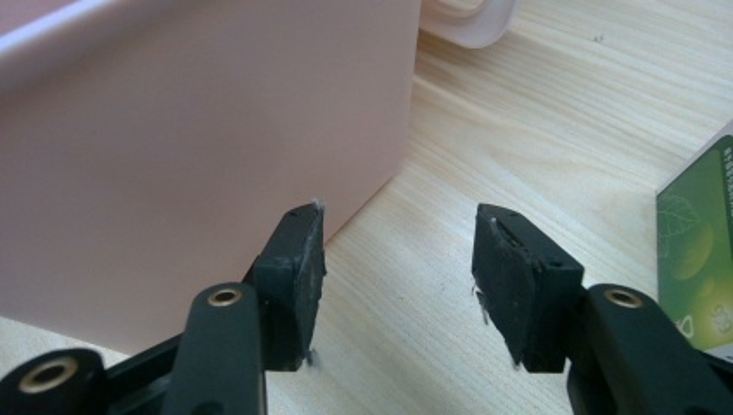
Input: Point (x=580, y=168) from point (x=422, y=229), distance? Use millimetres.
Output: Approximately 89 mm.
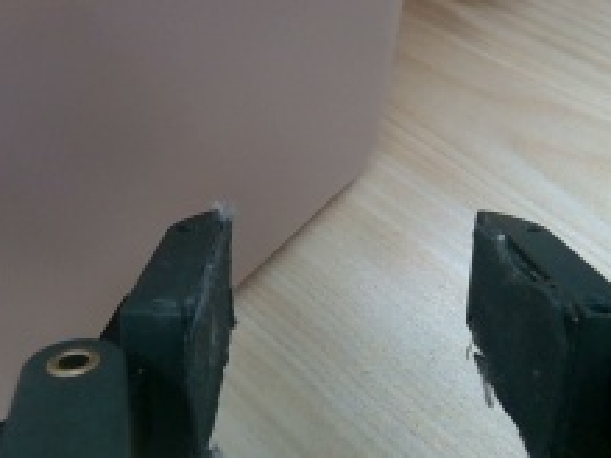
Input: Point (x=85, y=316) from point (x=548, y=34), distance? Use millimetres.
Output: Approximately 198 mm.
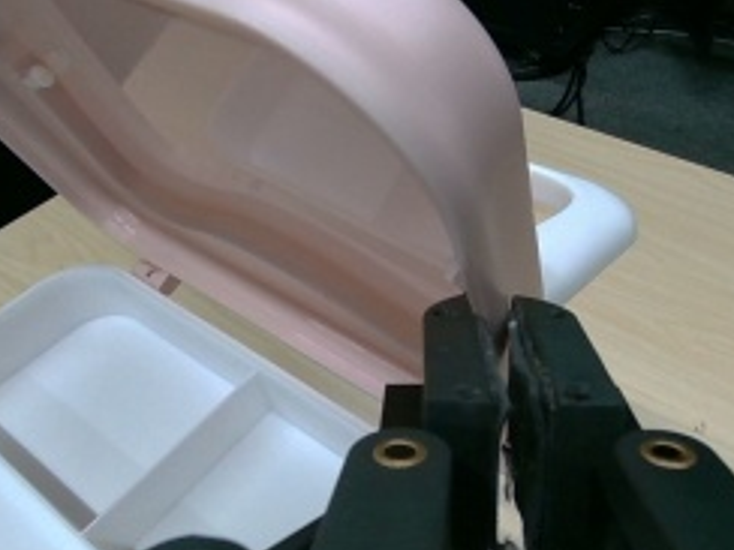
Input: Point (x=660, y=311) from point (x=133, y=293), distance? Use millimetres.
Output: Approximately 301 mm.
